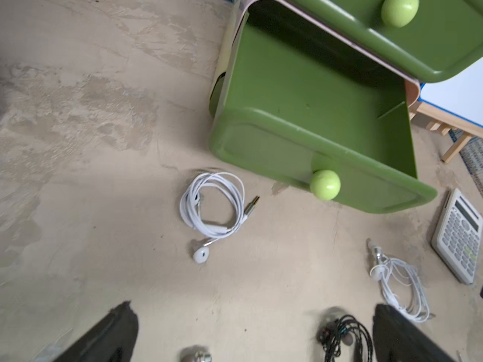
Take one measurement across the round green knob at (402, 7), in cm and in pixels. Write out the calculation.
Physical size ≈ 2.4 cm
Endpoints: (384, 1), (416, 12)
Apparent size = √((416 − 384)² + (12 − 1)²) = 34 px
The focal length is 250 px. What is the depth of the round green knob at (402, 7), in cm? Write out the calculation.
Depth = focal length × physical size / apparent size = 250 × 2.4 / 34 = 17.6 cm
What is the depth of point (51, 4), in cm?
27.9
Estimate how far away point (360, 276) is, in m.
0.303
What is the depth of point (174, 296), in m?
0.210
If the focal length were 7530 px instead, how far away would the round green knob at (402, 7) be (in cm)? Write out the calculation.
Depth = focal length × physical size / apparent size = 7530 × 2.4 / 34 = 531.5 cm
